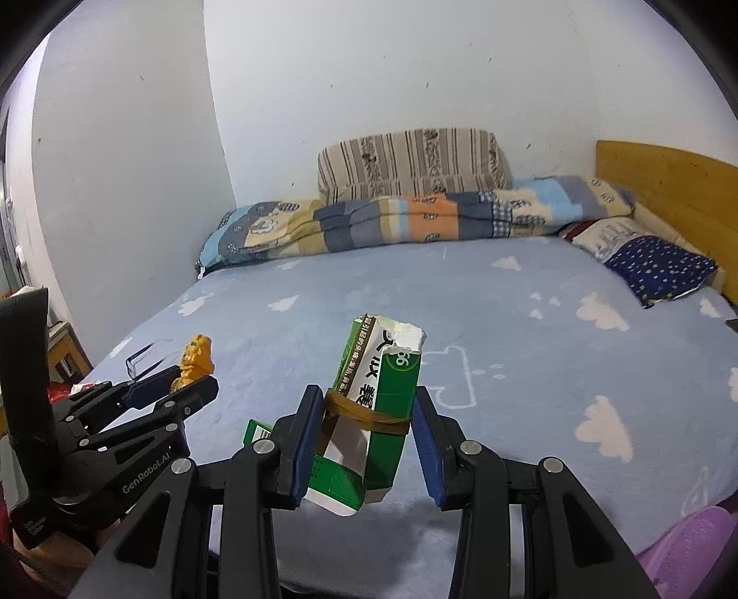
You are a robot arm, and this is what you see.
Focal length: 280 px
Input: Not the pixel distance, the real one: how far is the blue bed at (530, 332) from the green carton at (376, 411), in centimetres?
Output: ~41.9 cm
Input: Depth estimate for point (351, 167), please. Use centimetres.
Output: ~105.3 cm
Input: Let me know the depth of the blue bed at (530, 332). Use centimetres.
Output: ~42.4 cm
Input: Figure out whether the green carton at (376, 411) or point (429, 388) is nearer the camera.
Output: The green carton at (376, 411)
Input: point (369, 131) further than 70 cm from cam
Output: Yes
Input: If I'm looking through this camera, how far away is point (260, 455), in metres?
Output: ~0.071 m
